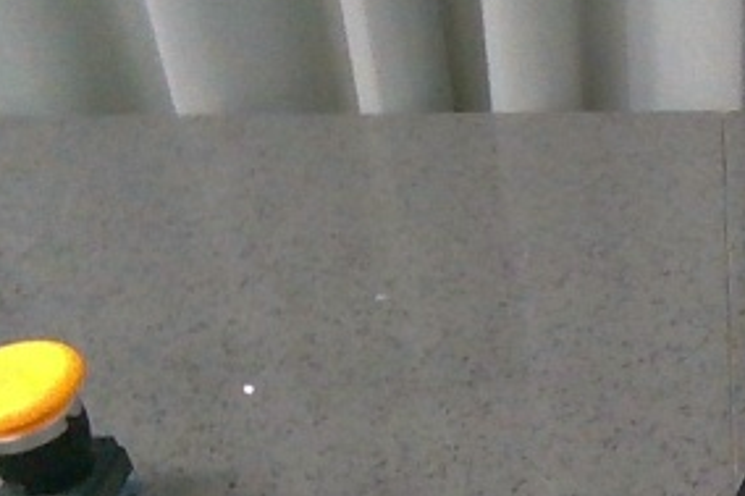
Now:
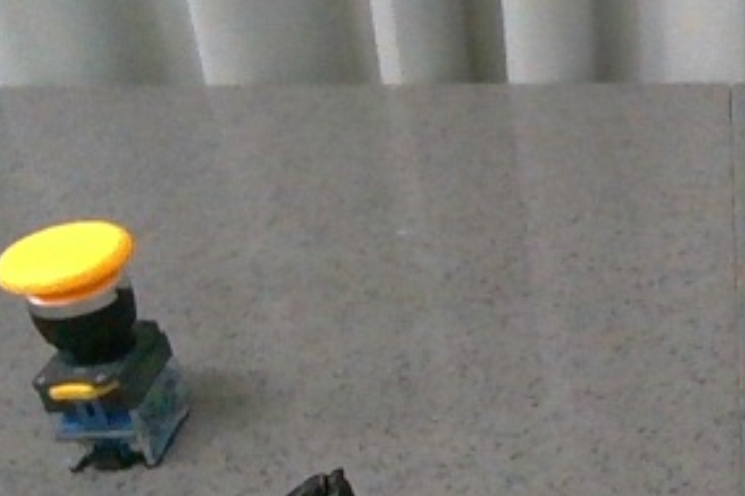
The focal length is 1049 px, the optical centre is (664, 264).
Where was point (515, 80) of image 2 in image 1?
[498, 108]
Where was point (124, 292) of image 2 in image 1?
[76, 419]
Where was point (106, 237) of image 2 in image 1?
[53, 362]
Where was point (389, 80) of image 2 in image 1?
[367, 108]
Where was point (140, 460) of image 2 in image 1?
out of view
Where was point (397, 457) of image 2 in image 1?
out of view
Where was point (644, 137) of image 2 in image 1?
[633, 178]
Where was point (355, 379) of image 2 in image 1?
[329, 481]
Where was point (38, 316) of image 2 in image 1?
out of view
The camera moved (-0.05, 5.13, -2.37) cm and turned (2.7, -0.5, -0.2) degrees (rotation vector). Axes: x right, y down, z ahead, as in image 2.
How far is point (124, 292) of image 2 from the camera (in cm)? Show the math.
In image 1: (76, 419)
Lens distortion: small
With the camera's turn undone = (76, 419) rotated by (-2.7, 0.5, 0.2) degrees = (83, 467)
Disparity in y = 467 − 292 = 175 px
Pixels from centre = 467 − 264 = 203 px
Depth = (focal length × move down − pixels from centre × move ahead) ÷ disparity = (1049 × 5.13 − 203 × (-2.37)) ÷ 175 = (5381.37 − (-481.11)) ÷ 175 = 5862.48 ÷ 175 = 33.5 cm
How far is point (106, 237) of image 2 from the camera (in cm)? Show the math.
In image 1: (53, 362)
Lens distortion: small
With the camera's turn undone = (53, 362) rotated by (-2.7, 0.5, 0.2) degrees = (61, 409)
Disparity in y = 409 − 237 = 172 px
Pixels from centre = 409 − 264 = 145 px
Depth = (focal length × move down − pixels from centre × move ahead) ÷ disparity = (1049 × 5.13 − 145 × (-2.37)) ÷ 172 = (5381.37 − (-343.65)) ÷ 172 = 5725.02 ÷ 172 = 33.3 cm
